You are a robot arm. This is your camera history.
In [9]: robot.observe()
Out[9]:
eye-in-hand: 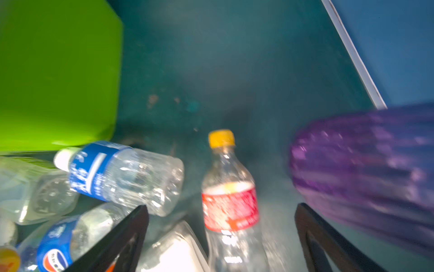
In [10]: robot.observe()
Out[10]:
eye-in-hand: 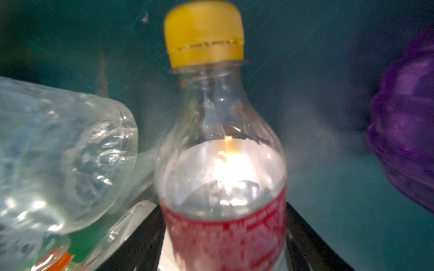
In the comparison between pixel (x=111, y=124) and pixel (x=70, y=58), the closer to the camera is pixel (x=111, y=124).
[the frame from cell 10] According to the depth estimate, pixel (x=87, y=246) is 0.155 metres from the camera.
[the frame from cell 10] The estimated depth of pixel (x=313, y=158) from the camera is 0.105 metres.
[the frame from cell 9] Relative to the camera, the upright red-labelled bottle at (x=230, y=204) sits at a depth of 0.134 metres.
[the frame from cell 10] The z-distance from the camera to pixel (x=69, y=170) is 0.057 metres.
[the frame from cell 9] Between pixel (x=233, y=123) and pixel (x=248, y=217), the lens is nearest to pixel (x=248, y=217).
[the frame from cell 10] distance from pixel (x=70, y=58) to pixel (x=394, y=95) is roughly 0.192 metres
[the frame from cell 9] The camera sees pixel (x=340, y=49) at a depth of 0.220 metres.
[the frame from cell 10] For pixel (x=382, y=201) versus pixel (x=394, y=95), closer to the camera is pixel (x=394, y=95).
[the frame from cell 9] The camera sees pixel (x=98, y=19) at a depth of 0.223 metres.
